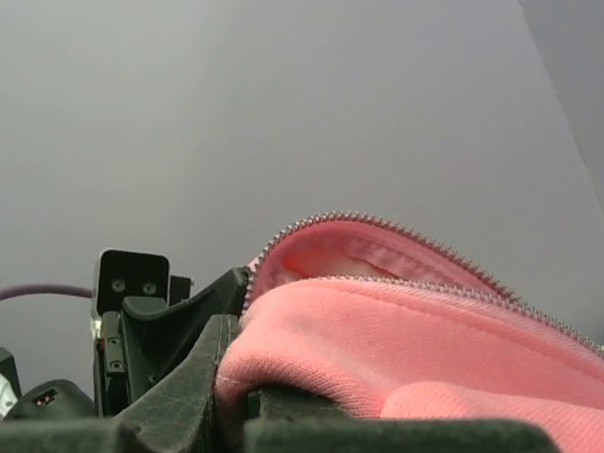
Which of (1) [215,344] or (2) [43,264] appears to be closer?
(1) [215,344]

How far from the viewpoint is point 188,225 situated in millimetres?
660

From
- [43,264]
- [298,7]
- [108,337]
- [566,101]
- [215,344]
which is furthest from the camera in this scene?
[566,101]

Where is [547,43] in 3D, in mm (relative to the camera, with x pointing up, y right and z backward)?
(272, 365, -814)

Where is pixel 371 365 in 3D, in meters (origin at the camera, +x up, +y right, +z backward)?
(-0.029, 0.014, -0.107)

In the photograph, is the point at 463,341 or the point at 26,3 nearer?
the point at 463,341

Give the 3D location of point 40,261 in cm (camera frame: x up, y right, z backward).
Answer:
(-4.2, -31.3, -60.6)

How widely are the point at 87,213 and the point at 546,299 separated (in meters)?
0.675

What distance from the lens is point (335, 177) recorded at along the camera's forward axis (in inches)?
28.40

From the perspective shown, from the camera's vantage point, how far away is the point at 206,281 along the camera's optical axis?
0.663 metres

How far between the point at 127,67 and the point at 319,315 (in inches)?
24.11

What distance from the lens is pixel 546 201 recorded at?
2.693ft

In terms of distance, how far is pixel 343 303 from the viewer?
11.9 centimetres

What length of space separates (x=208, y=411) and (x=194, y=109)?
2.053 feet

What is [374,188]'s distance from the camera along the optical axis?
0.738 metres

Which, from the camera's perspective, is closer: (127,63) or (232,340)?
(232,340)

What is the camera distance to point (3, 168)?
598 mm

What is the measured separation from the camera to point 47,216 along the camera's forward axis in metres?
0.610

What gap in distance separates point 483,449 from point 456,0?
2.803 feet

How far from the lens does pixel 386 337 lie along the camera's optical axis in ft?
0.376

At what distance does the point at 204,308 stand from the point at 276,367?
10.9 centimetres

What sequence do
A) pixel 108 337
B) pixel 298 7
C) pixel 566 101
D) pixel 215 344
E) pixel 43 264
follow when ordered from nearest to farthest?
pixel 215 344 < pixel 108 337 < pixel 43 264 < pixel 298 7 < pixel 566 101

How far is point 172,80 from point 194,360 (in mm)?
611
